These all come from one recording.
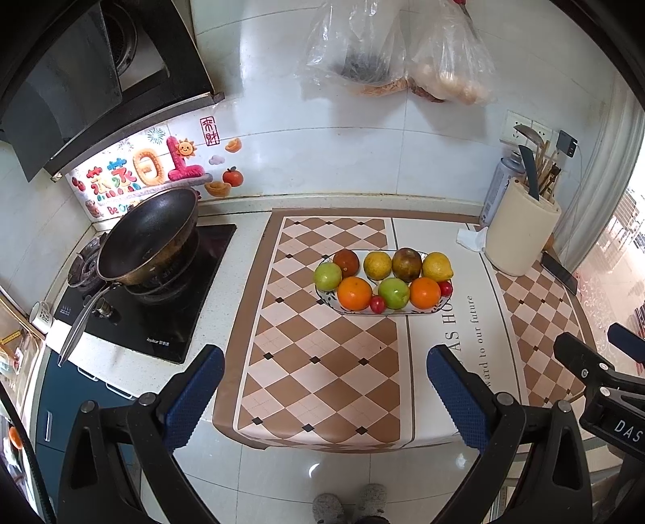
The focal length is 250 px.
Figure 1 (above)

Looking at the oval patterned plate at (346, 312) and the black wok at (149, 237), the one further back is the black wok.
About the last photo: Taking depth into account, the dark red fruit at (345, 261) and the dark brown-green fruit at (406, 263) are 11.8 centimeters apart.
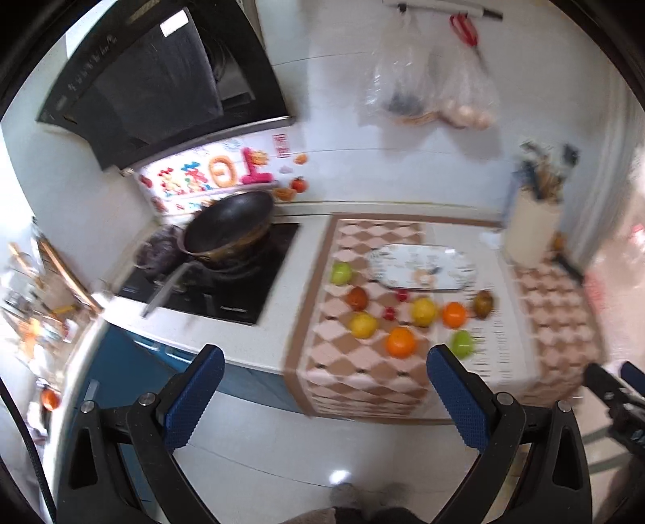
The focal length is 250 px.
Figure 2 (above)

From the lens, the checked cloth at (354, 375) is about 45.4 centimeters away.
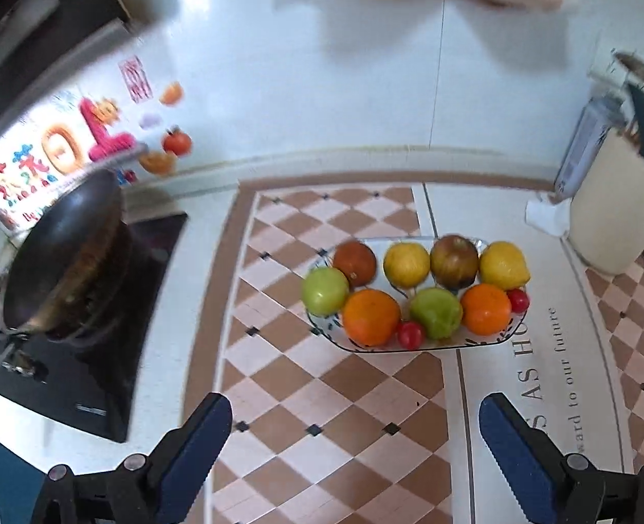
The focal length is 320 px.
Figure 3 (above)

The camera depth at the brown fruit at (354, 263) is 36.2 centimeters.
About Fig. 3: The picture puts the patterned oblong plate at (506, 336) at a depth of 30.7 centimeters.
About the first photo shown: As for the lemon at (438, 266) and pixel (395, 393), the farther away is the lemon at (438, 266).
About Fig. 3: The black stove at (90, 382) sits 36.3 centimeters from the camera.
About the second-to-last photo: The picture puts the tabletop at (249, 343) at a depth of 53.6 centimeters.
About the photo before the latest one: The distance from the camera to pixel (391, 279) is 60.1 centimeters.
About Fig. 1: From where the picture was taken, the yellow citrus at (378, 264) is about 46.5 centimeters away.
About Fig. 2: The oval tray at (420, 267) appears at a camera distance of 61.7 centimeters.
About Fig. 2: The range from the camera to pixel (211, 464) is 90.3 centimeters.
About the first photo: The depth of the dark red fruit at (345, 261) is 47.5 centimeters.
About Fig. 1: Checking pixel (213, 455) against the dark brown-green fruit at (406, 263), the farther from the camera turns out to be pixel (213, 455).
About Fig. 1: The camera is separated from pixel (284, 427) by 33.5 centimeters.
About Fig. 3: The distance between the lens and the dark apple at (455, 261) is 34.1 centimeters.
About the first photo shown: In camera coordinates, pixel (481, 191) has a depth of 58.0 centimeters.
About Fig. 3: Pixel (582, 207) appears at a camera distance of 36.6 centimeters.
